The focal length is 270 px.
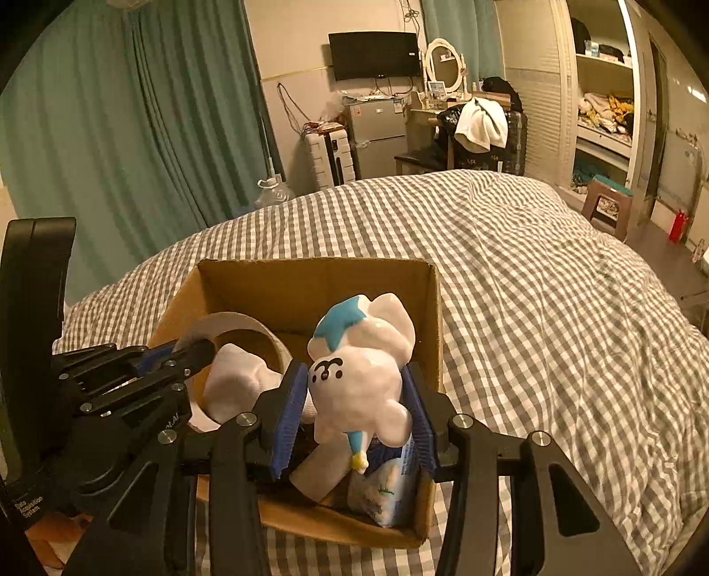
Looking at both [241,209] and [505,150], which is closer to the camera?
[505,150]

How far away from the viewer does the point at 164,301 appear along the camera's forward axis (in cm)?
39.8

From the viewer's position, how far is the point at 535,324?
274 millimetres

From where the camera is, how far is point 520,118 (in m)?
1.725

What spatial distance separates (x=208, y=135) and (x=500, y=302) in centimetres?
229.7

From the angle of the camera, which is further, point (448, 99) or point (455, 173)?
point (448, 99)

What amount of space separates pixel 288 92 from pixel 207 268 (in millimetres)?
2121

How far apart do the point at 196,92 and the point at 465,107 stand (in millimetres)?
1915

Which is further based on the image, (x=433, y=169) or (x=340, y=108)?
(x=340, y=108)

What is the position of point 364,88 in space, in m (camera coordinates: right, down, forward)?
(0.073, -1.673, 1.720)

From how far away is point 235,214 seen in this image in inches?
83.84

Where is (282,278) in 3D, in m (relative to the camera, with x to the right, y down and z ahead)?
(-0.062, -0.016, 0.229)

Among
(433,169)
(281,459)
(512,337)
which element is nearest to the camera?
(281,459)

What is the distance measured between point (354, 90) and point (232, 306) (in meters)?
2.204

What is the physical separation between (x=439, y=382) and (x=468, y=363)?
13.1 centimetres

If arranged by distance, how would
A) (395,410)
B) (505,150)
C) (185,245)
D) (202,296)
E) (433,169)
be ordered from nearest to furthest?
(395,410) → (202,296) → (185,245) → (505,150) → (433,169)

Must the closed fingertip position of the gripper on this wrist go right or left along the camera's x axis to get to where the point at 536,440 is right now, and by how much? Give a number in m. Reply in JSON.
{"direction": "right", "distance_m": 0.054}

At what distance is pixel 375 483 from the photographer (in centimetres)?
13.4

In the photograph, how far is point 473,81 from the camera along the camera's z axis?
1.753 meters

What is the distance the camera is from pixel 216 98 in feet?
4.860

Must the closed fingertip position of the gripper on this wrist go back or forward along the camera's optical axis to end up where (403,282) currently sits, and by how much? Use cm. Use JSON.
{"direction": "forward", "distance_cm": 8.2}

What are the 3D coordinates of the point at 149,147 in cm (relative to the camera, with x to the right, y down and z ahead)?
(-155.9, -113.5, 139.4)

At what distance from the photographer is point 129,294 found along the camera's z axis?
1.412ft

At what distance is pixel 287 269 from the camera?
0.221 meters

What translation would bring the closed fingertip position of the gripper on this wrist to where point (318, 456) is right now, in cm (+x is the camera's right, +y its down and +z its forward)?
(-2.7, 7.9, 4.4)

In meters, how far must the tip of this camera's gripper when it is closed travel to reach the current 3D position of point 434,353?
0.059

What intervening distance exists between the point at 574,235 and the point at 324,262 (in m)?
0.499
